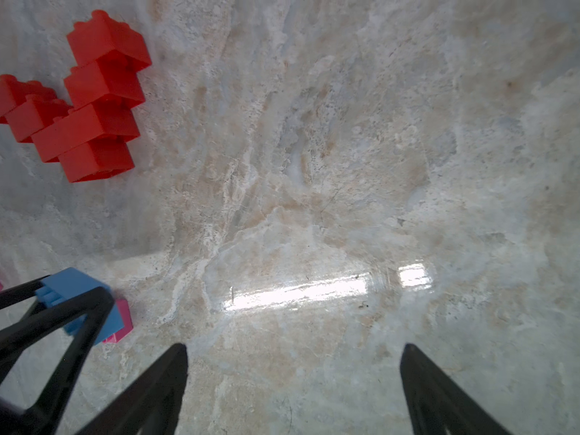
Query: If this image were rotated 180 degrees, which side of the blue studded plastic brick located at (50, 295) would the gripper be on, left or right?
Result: Left
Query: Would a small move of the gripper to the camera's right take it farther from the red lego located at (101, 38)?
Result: Yes
